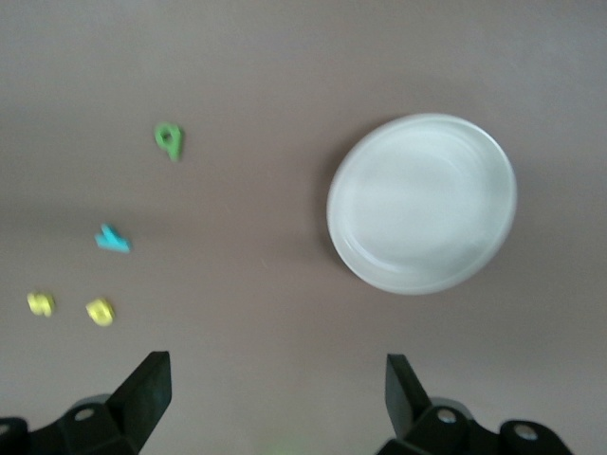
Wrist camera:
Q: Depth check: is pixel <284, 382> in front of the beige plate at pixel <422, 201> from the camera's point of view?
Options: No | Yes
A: No
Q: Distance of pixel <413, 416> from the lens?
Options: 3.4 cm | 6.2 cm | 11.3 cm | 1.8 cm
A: 11.3 cm
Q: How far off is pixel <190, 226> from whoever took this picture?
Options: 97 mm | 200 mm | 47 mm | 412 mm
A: 412 mm
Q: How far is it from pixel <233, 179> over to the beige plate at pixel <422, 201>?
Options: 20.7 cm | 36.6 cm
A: 20.7 cm
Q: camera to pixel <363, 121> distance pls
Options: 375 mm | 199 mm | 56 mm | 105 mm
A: 375 mm
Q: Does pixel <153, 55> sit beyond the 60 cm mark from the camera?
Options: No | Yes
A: No
